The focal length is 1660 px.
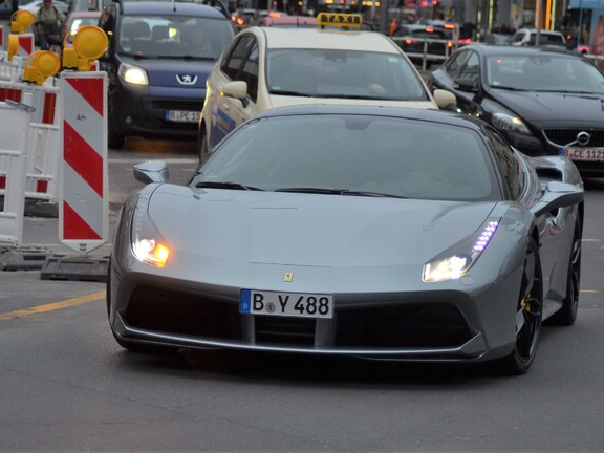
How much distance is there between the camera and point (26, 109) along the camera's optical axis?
11.3 m

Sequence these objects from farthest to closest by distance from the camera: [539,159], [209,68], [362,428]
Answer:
[209,68], [539,159], [362,428]

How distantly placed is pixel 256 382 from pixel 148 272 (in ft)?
2.14

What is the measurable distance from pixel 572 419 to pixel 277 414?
1.14 m

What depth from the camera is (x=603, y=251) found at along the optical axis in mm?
13069

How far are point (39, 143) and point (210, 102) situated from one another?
267 centimetres

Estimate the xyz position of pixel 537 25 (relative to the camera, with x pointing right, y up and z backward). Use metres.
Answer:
(5.28, 4.50, -37.22)

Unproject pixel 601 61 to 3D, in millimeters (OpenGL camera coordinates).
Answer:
(6789, 3745, -37652)

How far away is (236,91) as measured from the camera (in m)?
14.4

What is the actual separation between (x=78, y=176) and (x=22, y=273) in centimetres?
70

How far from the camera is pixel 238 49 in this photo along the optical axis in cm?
1631

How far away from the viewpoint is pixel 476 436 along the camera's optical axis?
19.7ft

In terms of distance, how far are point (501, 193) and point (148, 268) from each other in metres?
1.84

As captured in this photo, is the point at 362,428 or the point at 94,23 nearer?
the point at 362,428

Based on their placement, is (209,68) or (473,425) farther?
(209,68)

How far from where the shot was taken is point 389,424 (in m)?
6.16

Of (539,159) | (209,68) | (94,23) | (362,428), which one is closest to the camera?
(362,428)

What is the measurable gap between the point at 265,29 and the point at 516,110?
3.74 metres

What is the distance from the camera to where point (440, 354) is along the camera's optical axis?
22.7 feet

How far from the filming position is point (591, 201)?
680 inches

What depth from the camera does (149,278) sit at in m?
6.98

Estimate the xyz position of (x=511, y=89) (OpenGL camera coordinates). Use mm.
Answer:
(2437, 1594, -19342)

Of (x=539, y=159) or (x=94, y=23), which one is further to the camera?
(x=94, y=23)
